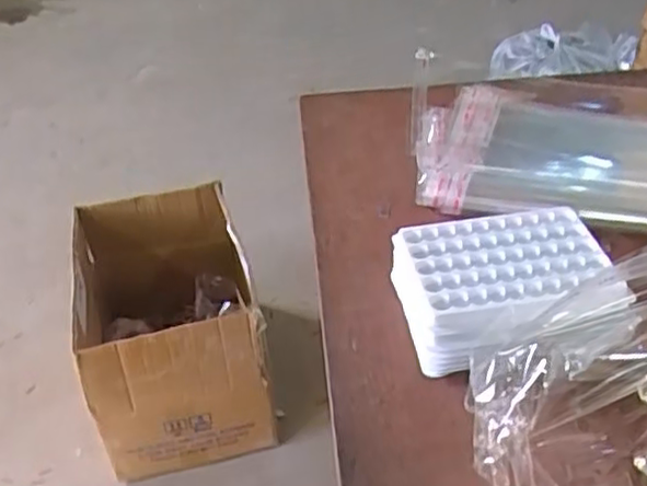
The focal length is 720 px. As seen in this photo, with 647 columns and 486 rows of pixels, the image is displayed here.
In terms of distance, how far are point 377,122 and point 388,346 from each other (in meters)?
0.274

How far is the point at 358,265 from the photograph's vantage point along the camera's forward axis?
0.518 meters

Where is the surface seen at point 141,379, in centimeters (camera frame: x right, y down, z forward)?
(-26.6, 19.9, 106.3)

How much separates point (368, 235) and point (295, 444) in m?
0.784

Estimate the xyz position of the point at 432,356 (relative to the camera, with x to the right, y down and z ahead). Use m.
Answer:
(0.065, 0.067, 0.427)

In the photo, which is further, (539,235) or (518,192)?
(518,192)

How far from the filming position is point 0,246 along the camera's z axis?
167.6 cm

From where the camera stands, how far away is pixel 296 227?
63.68 inches

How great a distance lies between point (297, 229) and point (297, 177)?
0.116m

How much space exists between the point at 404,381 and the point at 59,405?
1.059m

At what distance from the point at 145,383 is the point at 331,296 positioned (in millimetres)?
649

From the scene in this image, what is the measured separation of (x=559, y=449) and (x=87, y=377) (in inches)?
32.48

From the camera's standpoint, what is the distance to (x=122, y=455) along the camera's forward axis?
1164 mm

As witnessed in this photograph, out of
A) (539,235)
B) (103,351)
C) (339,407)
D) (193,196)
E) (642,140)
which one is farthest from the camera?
(193,196)

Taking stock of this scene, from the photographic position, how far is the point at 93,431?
127.7 cm

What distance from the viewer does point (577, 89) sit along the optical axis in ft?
2.198

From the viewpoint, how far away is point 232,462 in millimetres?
1221

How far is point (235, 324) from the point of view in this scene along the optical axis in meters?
1.053

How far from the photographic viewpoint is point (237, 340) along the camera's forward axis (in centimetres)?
107.9

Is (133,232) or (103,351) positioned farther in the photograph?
(133,232)

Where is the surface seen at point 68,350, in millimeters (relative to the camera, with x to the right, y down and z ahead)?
(-493, 208, 1407)

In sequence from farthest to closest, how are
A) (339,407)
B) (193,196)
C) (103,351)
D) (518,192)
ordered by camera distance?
(193,196) → (103,351) → (518,192) → (339,407)

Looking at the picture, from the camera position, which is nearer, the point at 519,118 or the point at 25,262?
the point at 519,118
